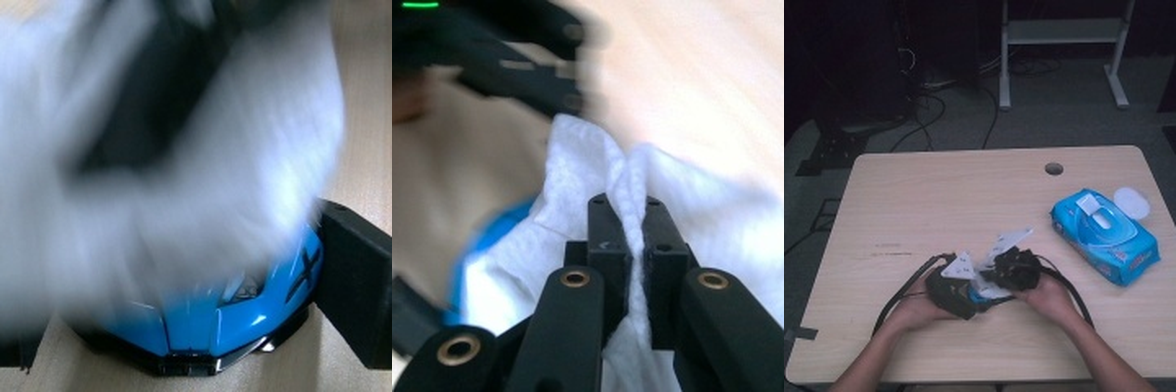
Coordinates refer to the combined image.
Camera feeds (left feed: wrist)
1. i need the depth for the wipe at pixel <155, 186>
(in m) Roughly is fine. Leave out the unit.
0.06
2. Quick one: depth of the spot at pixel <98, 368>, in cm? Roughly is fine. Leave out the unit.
9
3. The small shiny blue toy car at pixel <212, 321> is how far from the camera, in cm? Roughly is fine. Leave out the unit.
7
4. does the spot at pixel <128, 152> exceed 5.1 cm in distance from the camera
yep
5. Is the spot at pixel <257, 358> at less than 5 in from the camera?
yep
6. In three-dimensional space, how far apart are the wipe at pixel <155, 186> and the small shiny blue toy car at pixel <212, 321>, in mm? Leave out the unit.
30
